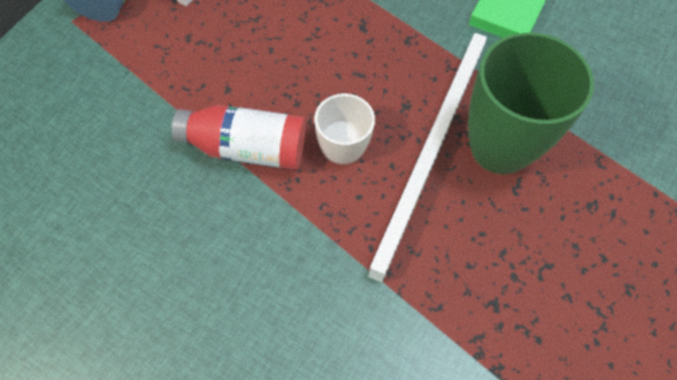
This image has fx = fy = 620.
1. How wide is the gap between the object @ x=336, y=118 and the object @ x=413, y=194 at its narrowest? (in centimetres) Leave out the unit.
4.7
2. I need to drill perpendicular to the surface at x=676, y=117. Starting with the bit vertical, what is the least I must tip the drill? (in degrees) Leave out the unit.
0
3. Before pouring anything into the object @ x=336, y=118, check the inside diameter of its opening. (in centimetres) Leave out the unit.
4.9
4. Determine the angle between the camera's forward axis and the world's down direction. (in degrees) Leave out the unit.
26
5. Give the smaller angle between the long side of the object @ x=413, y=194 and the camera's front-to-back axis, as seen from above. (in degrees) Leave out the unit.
21
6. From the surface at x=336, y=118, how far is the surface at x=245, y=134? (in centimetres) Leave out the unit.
9.4
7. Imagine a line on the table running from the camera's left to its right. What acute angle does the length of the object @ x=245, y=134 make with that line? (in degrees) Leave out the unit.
9
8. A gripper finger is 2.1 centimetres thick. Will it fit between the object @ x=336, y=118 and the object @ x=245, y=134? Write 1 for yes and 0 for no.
0
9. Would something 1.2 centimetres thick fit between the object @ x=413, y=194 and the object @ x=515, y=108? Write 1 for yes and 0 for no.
1
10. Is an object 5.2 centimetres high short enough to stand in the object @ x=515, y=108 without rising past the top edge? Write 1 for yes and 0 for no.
1
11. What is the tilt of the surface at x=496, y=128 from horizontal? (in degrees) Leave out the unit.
87
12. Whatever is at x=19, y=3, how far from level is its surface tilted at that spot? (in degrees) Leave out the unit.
90
